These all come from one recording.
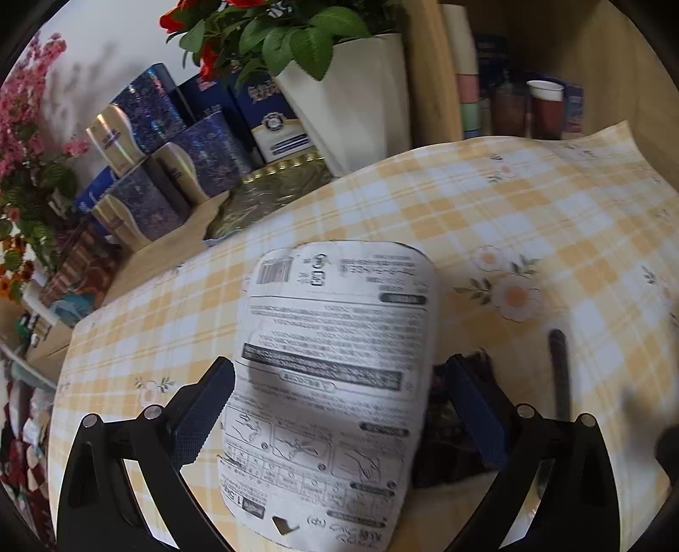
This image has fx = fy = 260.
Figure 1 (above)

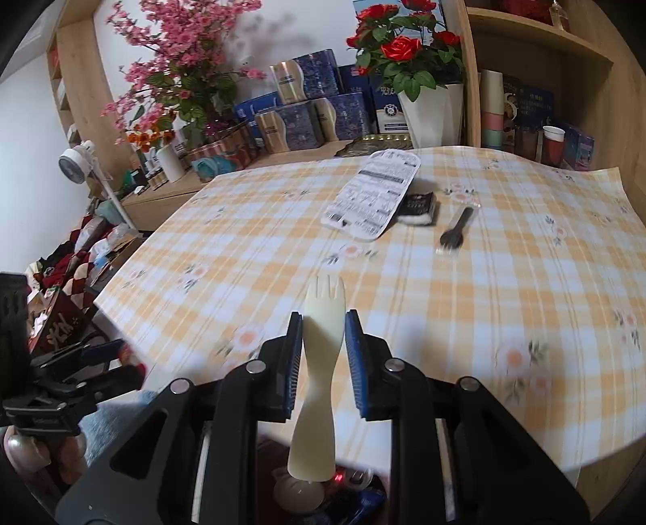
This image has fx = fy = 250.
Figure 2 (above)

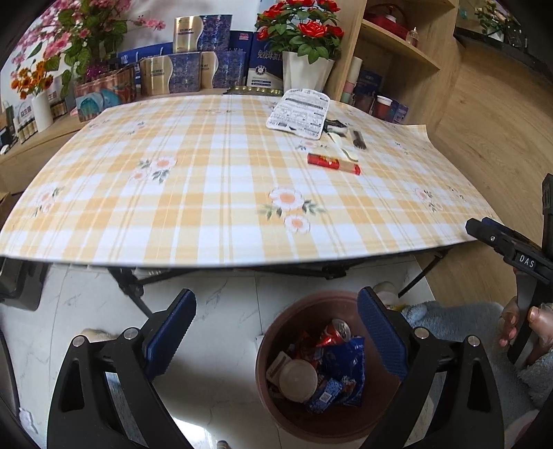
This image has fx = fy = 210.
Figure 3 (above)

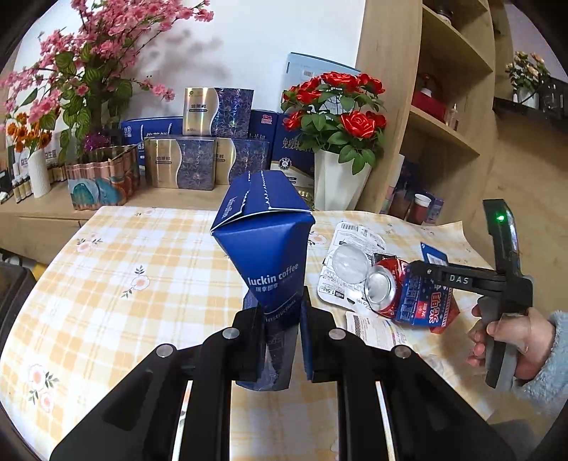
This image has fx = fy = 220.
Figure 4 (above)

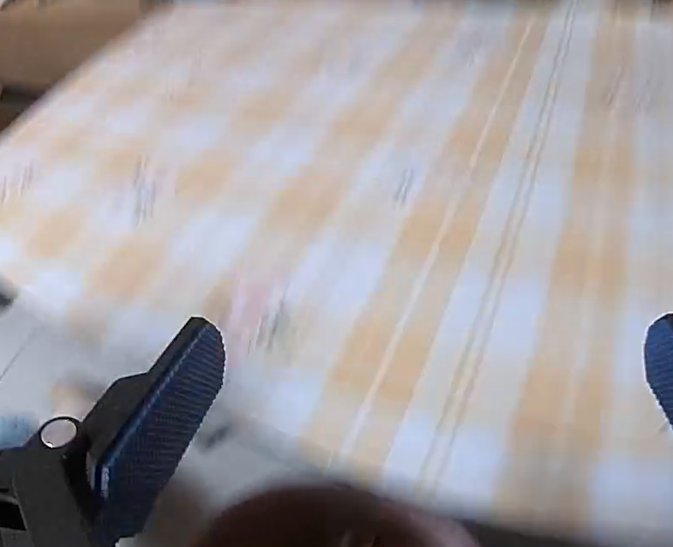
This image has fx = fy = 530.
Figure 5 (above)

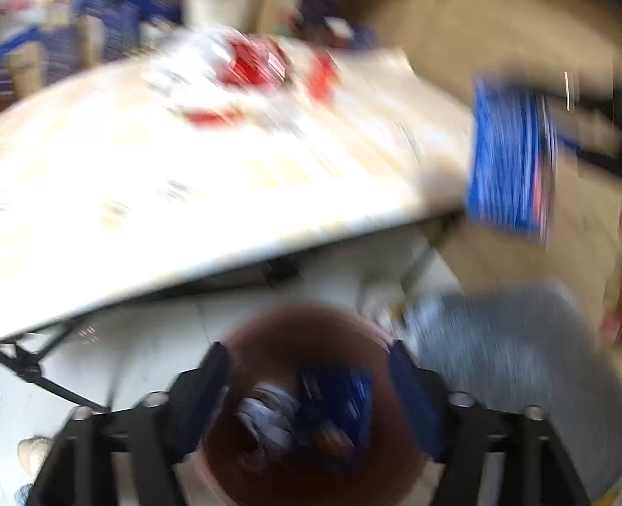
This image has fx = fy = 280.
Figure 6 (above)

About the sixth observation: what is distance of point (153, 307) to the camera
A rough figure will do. around 60 cm
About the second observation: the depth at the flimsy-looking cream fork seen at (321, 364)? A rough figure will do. around 11 cm
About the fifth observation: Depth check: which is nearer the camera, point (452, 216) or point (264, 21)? point (452, 216)
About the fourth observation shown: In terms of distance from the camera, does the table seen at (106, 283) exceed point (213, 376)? yes
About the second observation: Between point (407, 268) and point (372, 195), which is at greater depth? point (372, 195)
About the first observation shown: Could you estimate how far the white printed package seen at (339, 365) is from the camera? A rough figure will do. around 11 cm
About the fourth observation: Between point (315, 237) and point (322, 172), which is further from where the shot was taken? point (322, 172)
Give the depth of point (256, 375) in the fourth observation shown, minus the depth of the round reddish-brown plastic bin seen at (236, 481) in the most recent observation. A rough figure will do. -17 cm
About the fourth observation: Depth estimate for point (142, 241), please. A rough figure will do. around 35 cm
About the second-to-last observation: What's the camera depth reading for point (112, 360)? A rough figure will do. around 34 cm
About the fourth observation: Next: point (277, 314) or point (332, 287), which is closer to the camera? point (277, 314)
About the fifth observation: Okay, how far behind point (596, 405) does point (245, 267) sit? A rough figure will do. around 11 cm
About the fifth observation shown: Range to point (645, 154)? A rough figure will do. around 37 cm
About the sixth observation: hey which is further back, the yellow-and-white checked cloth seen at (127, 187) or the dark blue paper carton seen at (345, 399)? the dark blue paper carton
